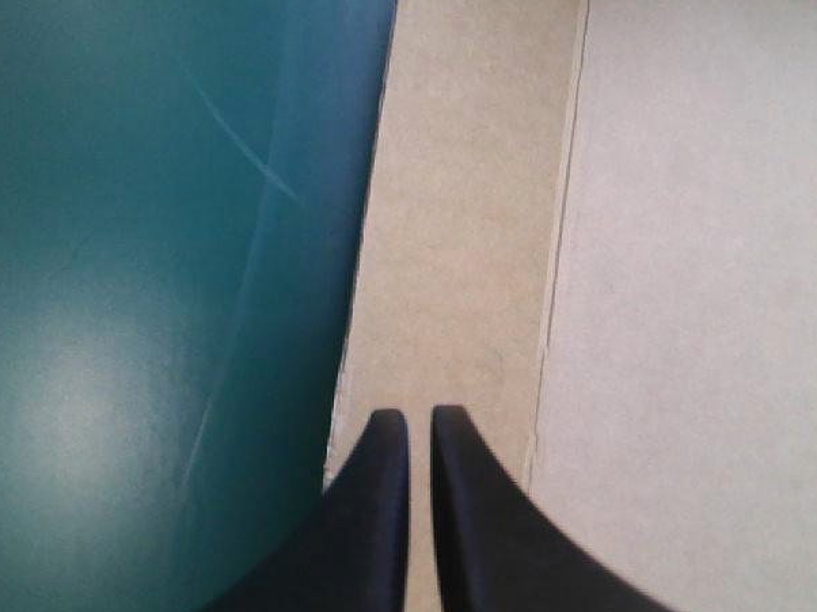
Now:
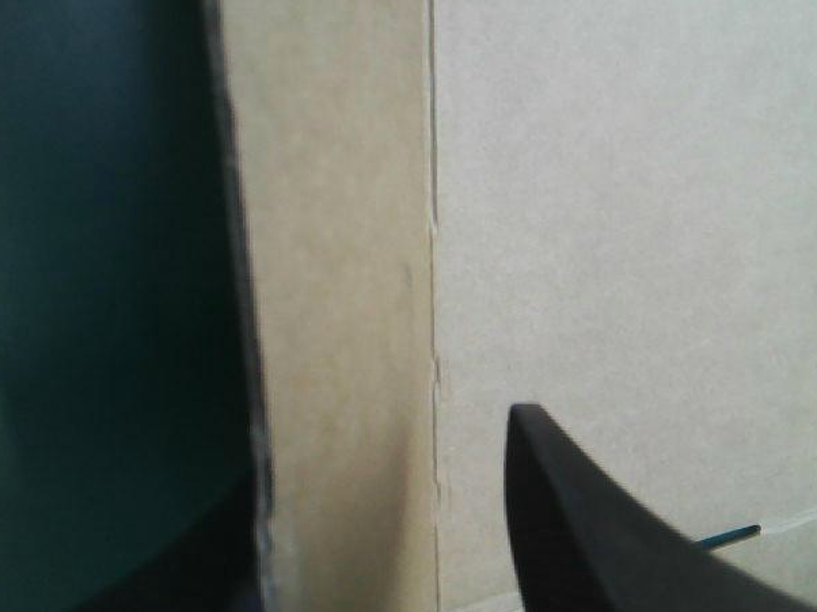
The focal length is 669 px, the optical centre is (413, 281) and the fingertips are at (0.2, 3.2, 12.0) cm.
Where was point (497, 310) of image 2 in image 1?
[582, 413]
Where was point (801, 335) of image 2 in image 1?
out of view
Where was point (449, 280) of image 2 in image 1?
[552, 385]
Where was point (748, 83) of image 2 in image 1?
[787, 301]
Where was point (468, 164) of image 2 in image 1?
[573, 316]
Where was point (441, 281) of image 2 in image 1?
[546, 384]
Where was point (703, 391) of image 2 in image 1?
[748, 525]
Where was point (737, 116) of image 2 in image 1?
[778, 321]
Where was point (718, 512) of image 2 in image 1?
out of view
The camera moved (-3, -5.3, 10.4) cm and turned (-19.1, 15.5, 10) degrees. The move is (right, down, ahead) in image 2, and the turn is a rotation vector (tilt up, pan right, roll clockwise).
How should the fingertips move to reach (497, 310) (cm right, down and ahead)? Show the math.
Same point in image 1: (582, 413)
Lens distortion: small
With the camera's turn undone = (582, 413) rotated by (19.1, -15.5, -10) degrees = (397, 172)
Shift in y = 172 - 310 = -138 px
Pixels from centre = 172 - 281 = -109 px
Depth = (focal length * move down - pixels from centre * move ahead) / shift = (669 * (-5.3) - (-109) * 10.4) / (-138) = (-3545.7 - (-1133.6)) / (-138) = -2412.1 / (-138) = 17.5 cm
Right of the camera = (x - centre x) * depth / focal length = (497 - 413) * 17.5 / 669 = 2.2 cm
Down from the camera = (y - centre y) * depth / focal length = (310 - 281) * 17.5 / 669 = 0.8 cm
From the fingertips = (right, down, depth) - fingertips = (2.2, 0.8, 17.5) - (0.2, 3.2, 12.0) = (2.0, -2.4, 5.5) cm
If I closed now, would that point be between the fingertips? no
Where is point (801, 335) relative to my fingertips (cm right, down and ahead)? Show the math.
Same point in image 1: out of view, so can't triangulate
Estimated depth ≈ 22.4 cm
Right of the camera ≈ 12.8 cm
Down from the camera ≈ 1.8 cm
From the fingertips = (right, down, depth) - fingertips = (12.8, 1.8, 22.4) - (0.2, 3.2, 12.0) = (12.6, -1.4, 10.4) cm
If I closed now, would that point be between the fingertips? no
